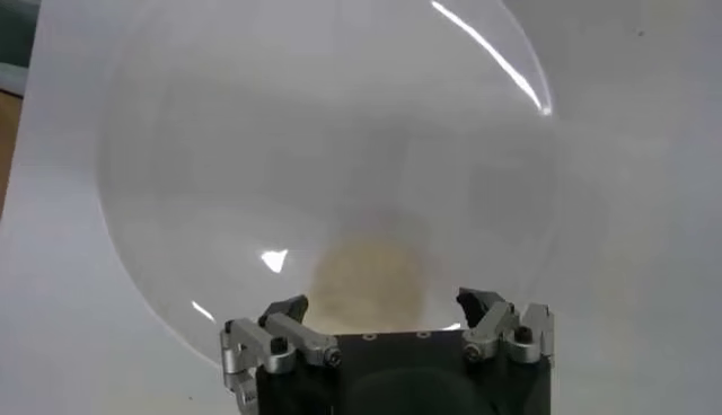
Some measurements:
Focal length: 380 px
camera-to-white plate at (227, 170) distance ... 10.7 inches
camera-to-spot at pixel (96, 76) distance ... 10.4 inches
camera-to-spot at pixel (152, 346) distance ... 10.7 inches
